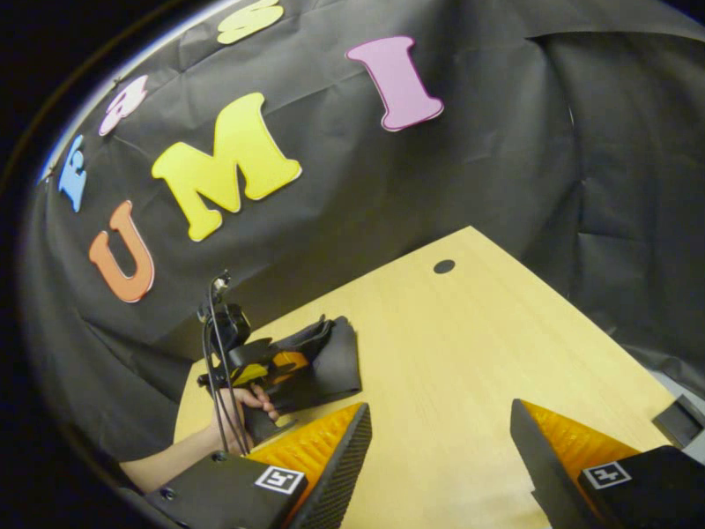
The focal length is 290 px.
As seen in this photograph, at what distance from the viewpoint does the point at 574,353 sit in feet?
0.907

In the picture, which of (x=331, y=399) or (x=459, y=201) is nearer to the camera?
(x=331, y=399)

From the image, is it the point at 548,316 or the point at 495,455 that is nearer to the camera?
the point at 495,455

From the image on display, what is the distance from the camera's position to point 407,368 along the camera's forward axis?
1.468ft

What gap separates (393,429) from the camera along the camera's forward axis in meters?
0.352

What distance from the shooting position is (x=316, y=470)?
0.080m

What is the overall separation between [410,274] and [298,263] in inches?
12.41

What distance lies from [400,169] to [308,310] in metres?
0.508

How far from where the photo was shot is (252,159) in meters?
0.665

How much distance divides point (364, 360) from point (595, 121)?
0.833 m

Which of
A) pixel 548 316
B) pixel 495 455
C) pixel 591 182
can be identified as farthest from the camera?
pixel 591 182

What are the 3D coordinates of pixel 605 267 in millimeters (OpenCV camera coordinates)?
(726, -11, 585)

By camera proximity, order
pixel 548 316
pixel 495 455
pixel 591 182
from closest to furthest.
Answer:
pixel 495 455, pixel 548 316, pixel 591 182

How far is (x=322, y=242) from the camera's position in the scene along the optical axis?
0.765 metres

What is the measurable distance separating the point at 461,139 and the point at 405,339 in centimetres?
56.1

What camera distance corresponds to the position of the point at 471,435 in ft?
0.902

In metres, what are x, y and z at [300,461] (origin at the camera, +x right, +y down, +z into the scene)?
(-0.028, 0.085, 0.087)

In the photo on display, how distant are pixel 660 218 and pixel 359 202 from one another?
0.768 meters

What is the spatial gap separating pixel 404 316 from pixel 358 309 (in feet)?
0.497

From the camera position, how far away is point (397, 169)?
671 millimetres

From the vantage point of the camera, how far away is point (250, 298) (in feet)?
2.754

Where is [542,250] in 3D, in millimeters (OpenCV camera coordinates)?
(549, -59, 697)

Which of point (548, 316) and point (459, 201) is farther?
point (459, 201)
